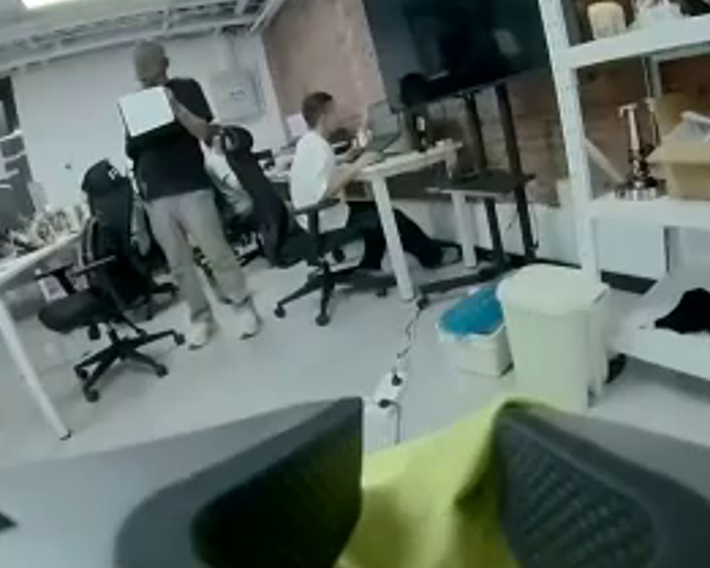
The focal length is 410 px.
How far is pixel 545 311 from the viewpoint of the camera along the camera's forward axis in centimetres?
101.9

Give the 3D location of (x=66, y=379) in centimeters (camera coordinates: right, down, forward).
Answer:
(-171.5, 60.5, 229.1)

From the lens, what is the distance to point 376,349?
183.4cm

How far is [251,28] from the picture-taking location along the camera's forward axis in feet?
13.73

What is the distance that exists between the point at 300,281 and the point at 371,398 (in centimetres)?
158.8

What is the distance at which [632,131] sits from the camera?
0.85 meters

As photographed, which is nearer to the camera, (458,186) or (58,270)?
(458,186)

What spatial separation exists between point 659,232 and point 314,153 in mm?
1625

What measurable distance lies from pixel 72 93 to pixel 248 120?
81.34 inches

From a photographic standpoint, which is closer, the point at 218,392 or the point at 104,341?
the point at 218,392

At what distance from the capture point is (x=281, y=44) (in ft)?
13.33

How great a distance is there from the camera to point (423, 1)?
1.45 meters

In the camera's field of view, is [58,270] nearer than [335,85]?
Yes

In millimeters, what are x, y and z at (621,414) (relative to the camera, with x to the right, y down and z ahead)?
(755, 411, 1043)

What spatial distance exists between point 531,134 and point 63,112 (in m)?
4.78

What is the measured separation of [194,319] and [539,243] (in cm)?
198.4

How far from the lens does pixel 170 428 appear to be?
1666mm

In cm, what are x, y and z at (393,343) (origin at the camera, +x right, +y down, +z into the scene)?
(16.3, 26.6, 182.6)

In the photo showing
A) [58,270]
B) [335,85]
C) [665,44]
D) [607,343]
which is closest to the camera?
[665,44]

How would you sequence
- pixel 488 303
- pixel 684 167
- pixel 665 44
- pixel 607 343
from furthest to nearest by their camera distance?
pixel 488 303
pixel 607 343
pixel 684 167
pixel 665 44

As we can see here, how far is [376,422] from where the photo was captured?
4.535 ft

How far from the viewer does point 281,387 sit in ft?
5.80

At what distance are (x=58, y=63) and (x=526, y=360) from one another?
529.5 cm
